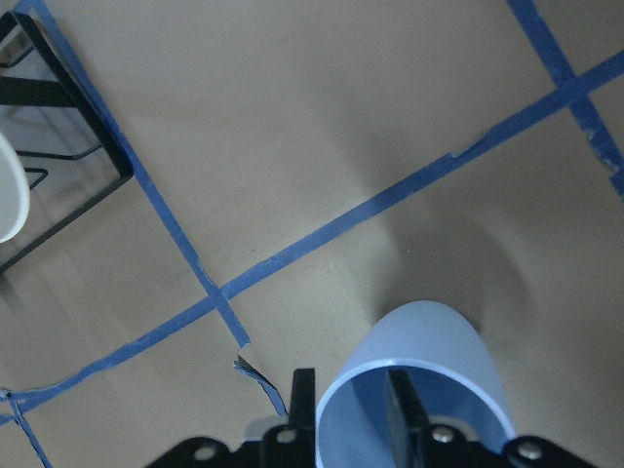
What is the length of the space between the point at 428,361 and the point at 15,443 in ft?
1.33

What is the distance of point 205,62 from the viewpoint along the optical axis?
0.892ft

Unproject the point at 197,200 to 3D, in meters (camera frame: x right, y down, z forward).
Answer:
(-0.077, -0.021, 0.291)

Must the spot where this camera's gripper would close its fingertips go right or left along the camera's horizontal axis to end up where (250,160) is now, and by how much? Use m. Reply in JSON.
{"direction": "left", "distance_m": 0.052}

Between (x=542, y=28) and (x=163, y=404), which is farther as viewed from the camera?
(x=163, y=404)

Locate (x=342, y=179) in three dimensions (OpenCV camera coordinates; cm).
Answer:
(1.5, -3.1, 26.1)

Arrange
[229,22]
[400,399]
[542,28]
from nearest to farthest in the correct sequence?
[400,399] < [542,28] < [229,22]

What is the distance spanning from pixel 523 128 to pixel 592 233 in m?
0.06

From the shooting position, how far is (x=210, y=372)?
0.32 m

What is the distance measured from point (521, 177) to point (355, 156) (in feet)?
0.29

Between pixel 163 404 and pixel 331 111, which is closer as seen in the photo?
pixel 331 111

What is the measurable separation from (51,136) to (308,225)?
0.19 metres

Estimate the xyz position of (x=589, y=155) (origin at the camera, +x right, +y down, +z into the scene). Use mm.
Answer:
(135, -39, 223)

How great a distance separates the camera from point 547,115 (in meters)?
0.23

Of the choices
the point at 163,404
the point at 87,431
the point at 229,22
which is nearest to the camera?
the point at 229,22

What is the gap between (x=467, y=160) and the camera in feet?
0.79

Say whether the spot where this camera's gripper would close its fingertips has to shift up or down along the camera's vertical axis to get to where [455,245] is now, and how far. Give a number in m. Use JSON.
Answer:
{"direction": "up", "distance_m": 0.052}

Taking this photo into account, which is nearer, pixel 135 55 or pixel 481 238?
pixel 481 238

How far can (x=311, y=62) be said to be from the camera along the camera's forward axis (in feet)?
0.83

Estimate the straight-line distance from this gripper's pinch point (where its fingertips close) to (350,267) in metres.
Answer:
0.12

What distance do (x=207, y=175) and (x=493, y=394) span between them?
20.6cm

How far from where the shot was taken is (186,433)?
33.2 centimetres

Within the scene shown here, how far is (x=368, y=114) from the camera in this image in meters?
0.25

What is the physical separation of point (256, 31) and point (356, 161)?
94 mm

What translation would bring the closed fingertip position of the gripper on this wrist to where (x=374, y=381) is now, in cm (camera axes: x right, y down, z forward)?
(1.8, 1.6, 6.7)

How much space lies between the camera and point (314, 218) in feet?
0.89

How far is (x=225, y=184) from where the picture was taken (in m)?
0.28
